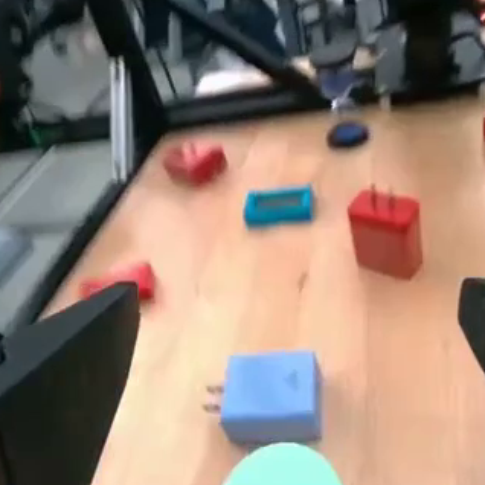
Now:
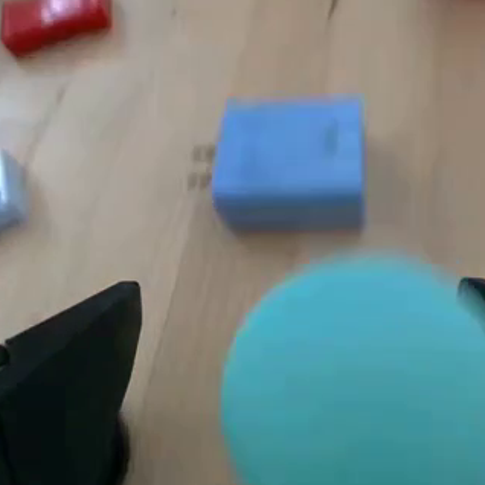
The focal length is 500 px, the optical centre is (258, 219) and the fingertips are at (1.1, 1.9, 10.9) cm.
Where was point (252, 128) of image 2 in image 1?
[246, 369]
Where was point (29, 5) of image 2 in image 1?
[98, 285]
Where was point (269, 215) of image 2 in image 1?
[257, 430]
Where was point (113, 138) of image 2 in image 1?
[154, 378]
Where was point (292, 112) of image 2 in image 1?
[271, 360]
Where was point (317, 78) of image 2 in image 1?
[290, 336]
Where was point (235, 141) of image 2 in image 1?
[236, 378]
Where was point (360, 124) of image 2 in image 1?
[315, 367]
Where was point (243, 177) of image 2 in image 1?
[240, 403]
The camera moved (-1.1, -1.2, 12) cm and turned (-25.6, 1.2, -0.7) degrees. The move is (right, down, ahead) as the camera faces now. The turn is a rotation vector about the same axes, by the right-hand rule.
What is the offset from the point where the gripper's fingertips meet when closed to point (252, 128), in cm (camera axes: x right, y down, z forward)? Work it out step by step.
In image 1: (246, 369)
Lens distortion: small, but the parallax is too slight for a reliable depth
Depth ≈ 19.1 cm
Right of the camera = (x − centre x) × depth / focal length = (252 − 258) × 19.1 / 500 = -0.2 cm
Down from the camera = (y − centre y) × depth / focal length = (128 − 219) × 19.1 / 500 = -3.5 cm
From the fingertips = (right, down, depth) − fingertips = (-0.2, -3.5, 19.1) − (1.1, 1.9, 10.9) = (-1.3, -5.4, 8.2) cm
Between the fingers? no
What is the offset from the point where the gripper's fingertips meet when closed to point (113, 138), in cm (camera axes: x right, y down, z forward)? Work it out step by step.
In image 1: (154, 378)
Lens distortion: small
Without the rotation = (154, 378) rotated by (25.6, -1.2, 0.7) degrees = (146, 148)
Parallax in x = 146 − 113 = 33 px
Pixels from centre = 146 − 258 = -112 px
Depth = (focal length × move right − pixels from centre × move ahead) / parallax = (500 × (-1.1) − (-112) × 12) / 33 = (-550 − (-1344)) / 33 = 794 / 33 = 24.1 cm
Right of the camera = (x − centre x) × depth / focal length = (113 − 258) × 24.1 / 500 = -7.0 cm
Down from the camera = (y − centre y) × depth / focal length = (138 − 219) × 24.1 / 500 = -3.9 cm
From the fingertips = (right, down, depth) − fingertips = (-7.0, -3.9, 24.1) − (1.1, 1.9, 10.9) = (-8.1, -5.8, 13.2) cm
Between the fingers? no
